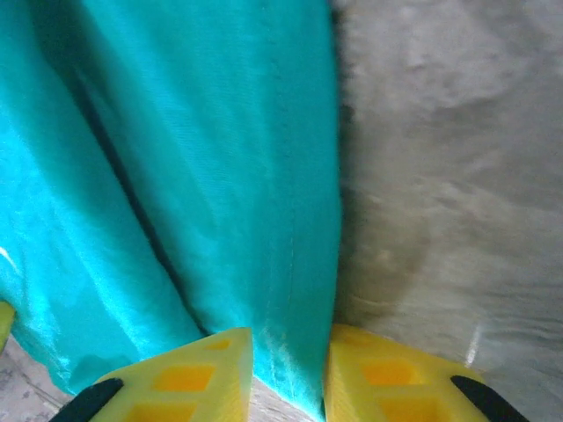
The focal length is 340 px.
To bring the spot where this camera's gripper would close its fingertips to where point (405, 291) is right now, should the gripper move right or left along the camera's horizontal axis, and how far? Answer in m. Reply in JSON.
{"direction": "right", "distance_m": 0.025}

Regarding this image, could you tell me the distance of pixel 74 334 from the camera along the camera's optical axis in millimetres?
245

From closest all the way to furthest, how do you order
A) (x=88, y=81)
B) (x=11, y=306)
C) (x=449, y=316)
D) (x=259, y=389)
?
(x=449, y=316) → (x=88, y=81) → (x=259, y=389) → (x=11, y=306)

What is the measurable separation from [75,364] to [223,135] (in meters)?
0.291

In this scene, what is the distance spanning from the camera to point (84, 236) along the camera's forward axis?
0.347 ft

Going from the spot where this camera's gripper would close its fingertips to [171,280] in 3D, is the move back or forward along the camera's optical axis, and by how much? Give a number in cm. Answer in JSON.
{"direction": "forward", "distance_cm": 2.4}

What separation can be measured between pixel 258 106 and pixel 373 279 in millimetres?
45

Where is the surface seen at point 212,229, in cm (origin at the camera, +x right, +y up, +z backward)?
(-1.9, -0.5, -9.2)

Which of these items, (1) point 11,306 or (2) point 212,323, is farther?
(1) point 11,306

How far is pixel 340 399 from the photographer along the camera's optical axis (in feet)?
0.213

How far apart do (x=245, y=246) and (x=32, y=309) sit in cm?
26.6

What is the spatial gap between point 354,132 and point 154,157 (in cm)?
5.8

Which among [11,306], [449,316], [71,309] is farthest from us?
[11,306]

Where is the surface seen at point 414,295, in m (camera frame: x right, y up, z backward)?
(0.028, -0.018, -0.073)

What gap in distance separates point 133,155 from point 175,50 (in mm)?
40

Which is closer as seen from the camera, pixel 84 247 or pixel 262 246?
pixel 262 246

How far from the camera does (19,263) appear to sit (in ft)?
0.769

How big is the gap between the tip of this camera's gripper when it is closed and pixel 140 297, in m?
0.051

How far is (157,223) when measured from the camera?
0.107m

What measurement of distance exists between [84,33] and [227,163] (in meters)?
0.052

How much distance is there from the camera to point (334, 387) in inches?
2.80

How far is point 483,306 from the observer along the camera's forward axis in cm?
6.6

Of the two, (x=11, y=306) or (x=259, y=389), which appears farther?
(x=11, y=306)

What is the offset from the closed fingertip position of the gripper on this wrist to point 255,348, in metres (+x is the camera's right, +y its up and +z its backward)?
(-0.009, -0.004, -0.006)

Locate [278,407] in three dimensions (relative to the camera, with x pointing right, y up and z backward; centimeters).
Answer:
(-0.2, -7.6, -13.3)

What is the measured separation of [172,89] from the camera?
7.6 cm

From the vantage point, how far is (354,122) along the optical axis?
0.202 feet
